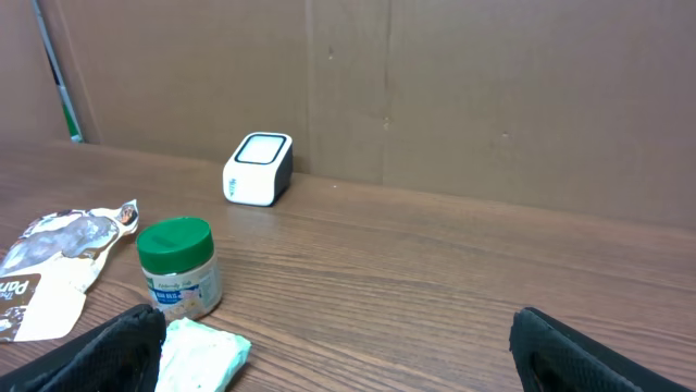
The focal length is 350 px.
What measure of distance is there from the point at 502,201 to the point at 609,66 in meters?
0.239

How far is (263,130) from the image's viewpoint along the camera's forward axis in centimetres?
71.3

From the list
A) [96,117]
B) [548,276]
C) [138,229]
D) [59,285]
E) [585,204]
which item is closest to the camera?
[59,285]

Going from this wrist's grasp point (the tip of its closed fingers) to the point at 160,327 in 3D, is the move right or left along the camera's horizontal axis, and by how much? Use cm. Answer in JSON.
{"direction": "left", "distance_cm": 4.9}

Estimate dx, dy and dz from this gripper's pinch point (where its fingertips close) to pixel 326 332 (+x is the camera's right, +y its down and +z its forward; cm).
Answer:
(-1.7, 9.5, 23.8)

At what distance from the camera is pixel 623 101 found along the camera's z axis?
0.480 meters

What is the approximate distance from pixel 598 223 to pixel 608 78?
0.208m

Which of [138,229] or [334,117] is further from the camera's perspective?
[334,117]

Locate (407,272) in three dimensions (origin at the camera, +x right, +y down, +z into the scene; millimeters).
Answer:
(74, 92, 417)

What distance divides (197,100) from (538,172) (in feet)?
2.207

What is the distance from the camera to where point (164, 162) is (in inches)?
30.16

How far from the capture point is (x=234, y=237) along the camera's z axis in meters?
0.485

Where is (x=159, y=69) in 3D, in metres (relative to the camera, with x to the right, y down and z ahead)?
(-0.403, -0.272, 0.761)

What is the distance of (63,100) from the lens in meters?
0.952

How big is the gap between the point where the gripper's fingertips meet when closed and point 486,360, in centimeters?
26.6

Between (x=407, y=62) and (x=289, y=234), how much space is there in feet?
1.070

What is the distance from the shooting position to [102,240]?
43.4cm

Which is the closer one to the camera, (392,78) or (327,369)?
(327,369)

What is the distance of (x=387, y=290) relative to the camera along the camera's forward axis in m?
0.389

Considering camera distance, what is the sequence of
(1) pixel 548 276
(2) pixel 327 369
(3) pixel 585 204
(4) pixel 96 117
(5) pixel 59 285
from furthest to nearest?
(4) pixel 96 117 > (3) pixel 585 204 > (1) pixel 548 276 > (5) pixel 59 285 > (2) pixel 327 369

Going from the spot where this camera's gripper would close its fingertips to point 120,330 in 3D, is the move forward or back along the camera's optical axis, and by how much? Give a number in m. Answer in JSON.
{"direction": "back", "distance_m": 0.019}

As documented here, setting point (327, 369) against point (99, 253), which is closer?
point (327, 369)

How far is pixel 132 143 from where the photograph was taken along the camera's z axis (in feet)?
2.936

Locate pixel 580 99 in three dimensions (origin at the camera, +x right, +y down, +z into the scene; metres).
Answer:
(0.335, -0.135, 0.498)

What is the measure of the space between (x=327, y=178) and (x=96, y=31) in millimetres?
636

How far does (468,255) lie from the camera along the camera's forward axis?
449mm

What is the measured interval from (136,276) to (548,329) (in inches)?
17.34
